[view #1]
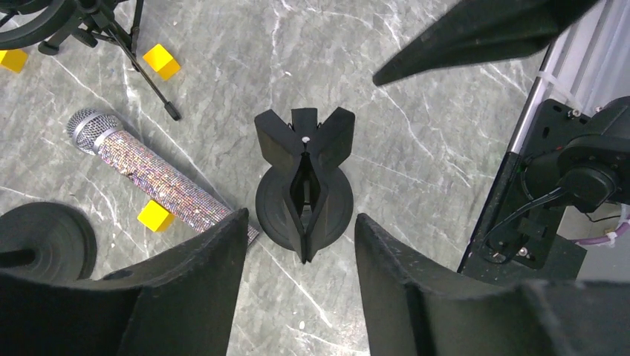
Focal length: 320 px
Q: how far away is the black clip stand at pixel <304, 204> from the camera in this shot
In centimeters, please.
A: approx. 15.5 cm
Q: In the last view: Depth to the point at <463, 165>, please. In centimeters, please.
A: approx. 38.3 cm
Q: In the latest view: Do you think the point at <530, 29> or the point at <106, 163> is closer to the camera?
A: the point at <530, 29>
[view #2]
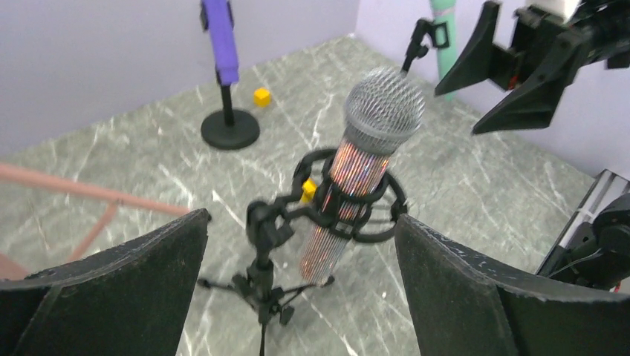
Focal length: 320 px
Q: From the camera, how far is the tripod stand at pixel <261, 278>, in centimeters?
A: approx. 28.1 cm
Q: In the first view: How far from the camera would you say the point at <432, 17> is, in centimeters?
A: approx. 40.7 cm
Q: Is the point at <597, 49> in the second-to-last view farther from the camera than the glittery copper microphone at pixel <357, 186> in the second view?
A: yes
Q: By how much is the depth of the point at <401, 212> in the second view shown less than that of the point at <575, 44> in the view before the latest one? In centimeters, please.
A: 14.8 cm
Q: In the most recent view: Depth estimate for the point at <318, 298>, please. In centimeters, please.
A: approx. 42.9 cm
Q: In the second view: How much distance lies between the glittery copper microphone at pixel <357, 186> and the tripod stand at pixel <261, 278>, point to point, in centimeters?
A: approx. 12.1 cm
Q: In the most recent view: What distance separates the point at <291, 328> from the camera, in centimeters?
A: approx. 40.1 cm
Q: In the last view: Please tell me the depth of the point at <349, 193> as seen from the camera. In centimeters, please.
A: approx. 24.0 cm
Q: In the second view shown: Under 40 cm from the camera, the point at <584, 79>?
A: no
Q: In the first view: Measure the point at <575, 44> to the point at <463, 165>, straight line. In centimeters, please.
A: approx. 22.4 cm
